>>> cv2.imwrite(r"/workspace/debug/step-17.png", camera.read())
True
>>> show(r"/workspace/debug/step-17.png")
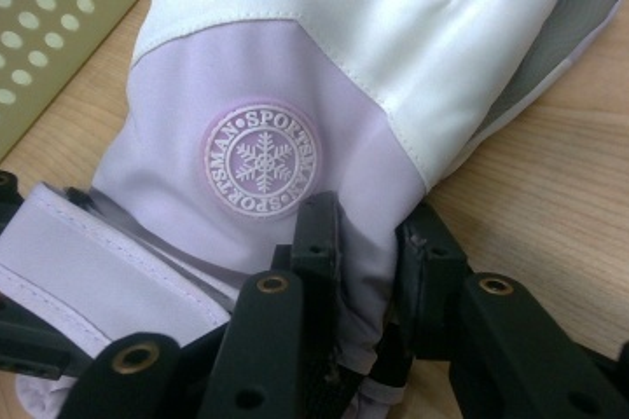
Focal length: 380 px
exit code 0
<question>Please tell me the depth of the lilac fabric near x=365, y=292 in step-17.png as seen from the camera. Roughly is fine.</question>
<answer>0.09 meters</answer>
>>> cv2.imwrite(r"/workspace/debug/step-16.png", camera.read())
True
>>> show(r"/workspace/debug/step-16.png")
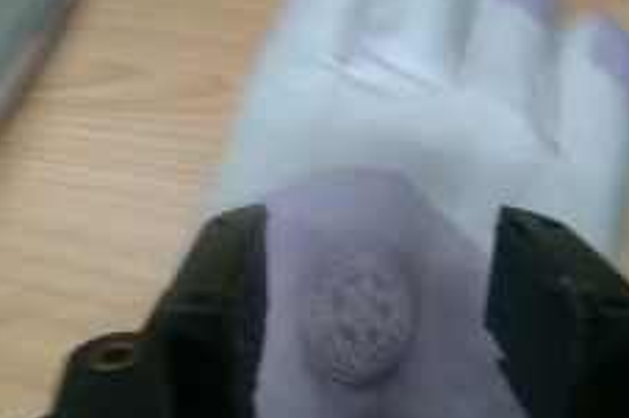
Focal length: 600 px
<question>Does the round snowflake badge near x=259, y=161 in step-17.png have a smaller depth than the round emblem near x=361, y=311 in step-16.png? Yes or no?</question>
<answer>yes</answer>
